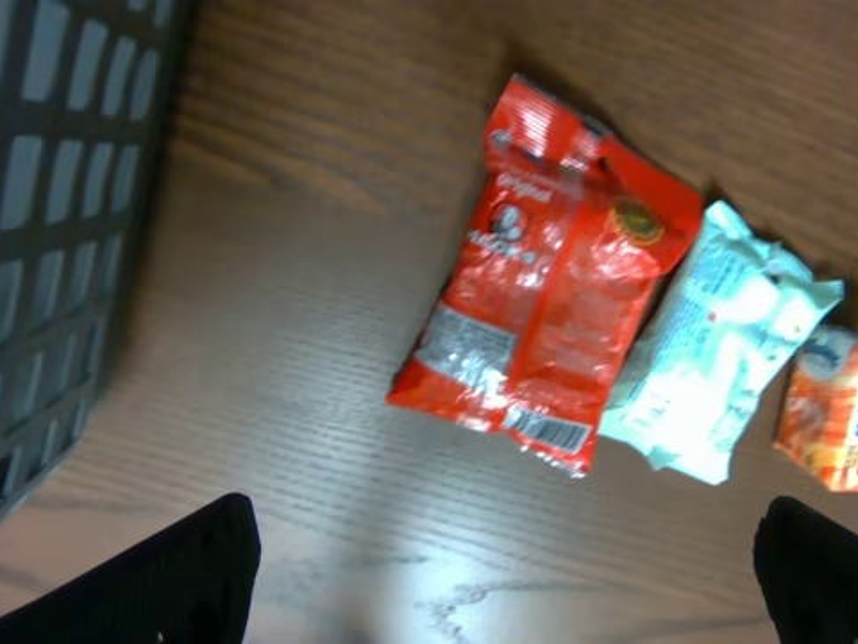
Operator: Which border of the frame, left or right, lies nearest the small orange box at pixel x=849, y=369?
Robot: right
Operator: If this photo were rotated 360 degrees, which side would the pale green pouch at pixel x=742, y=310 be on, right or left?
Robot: right
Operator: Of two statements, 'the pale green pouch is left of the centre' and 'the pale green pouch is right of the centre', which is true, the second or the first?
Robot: the second
